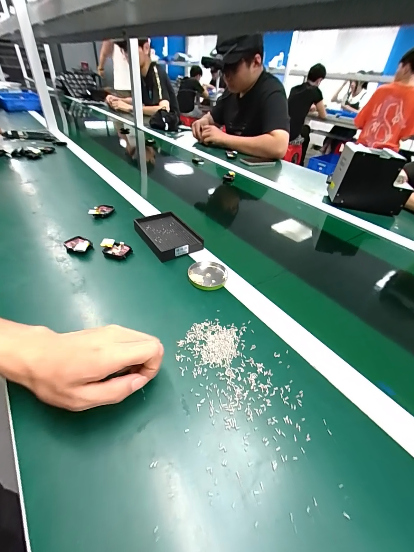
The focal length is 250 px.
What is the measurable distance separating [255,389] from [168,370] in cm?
10.1

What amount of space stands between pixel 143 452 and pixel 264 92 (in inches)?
51.62

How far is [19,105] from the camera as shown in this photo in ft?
4.64

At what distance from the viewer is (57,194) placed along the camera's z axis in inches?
25.60

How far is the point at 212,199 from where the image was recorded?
137.8 cm

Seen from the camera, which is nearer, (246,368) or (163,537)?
(163,537)

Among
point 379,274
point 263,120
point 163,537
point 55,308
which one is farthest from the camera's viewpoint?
point 379,274

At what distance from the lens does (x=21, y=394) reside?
0.808 ft

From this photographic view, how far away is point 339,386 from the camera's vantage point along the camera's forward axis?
0.29 m

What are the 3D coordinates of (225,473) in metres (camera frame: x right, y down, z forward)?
(0.016, 0.174, 0.219)

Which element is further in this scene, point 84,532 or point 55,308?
point 55,308

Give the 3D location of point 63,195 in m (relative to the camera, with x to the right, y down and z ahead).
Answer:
(-0.369, -0.206, 0.639)

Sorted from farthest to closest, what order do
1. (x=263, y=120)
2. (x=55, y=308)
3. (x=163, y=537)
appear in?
(x=263, y=120)
(x=55, y=308)
(x=163, y=537)

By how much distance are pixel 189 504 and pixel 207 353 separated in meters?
0.14

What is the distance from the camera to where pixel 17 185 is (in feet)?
2.19

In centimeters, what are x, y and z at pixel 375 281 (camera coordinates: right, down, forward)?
(107.2, 3.4, 158.0)

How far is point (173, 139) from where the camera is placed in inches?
48.27

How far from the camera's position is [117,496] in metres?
0.20

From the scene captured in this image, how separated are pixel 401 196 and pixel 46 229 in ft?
2.86

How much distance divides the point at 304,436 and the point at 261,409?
1.78 inches

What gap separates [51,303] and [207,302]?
0.749ft

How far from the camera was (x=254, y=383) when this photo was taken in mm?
282

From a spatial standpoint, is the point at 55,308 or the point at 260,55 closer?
the point at 55,308
